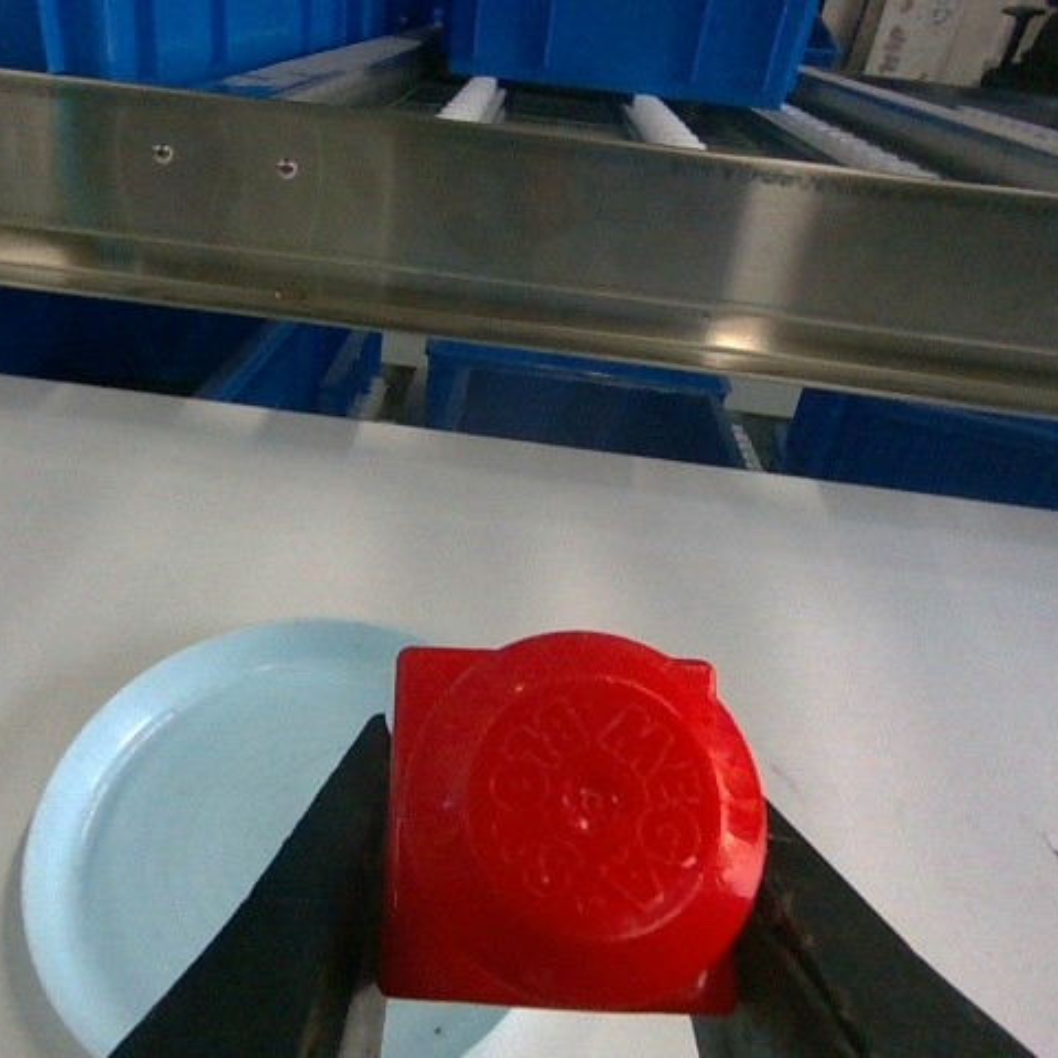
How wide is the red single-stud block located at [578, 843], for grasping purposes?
About 3.1 centimetres, judging by the image.
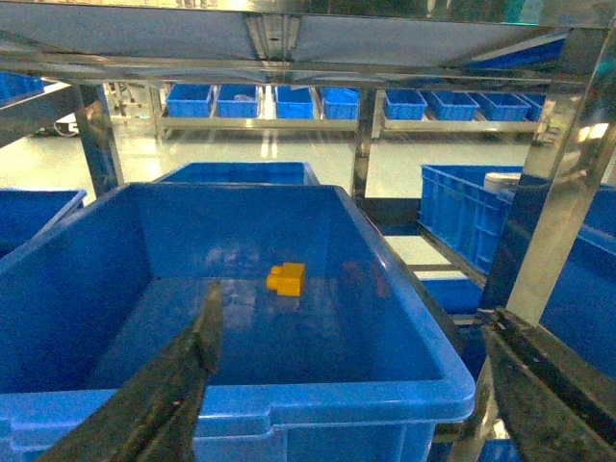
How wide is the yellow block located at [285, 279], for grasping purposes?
About 6.2 centimetres, judging by the image.
